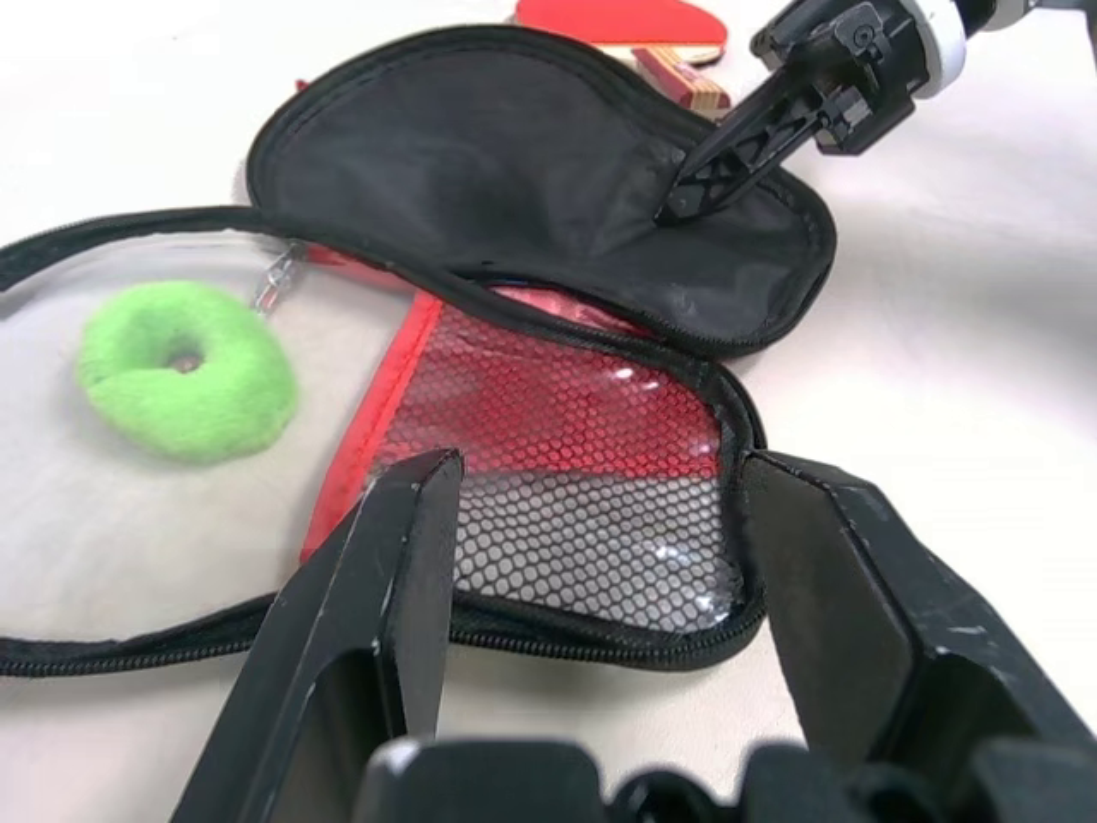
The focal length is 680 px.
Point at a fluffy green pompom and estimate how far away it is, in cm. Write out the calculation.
Pixel: (180, 369)
Edges: (98, 312), (279, 433)
Apparent size = √((279 − 98)² + (433 − 312)²) = 218 px
Real size ≈ 6.5 cm
Distance = focal length × real size ÷ apparent size = 680 × 6.5 ÷ 218 = 20.3 cm
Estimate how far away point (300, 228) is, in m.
0.239
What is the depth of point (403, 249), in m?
0.237
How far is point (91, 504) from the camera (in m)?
0.177
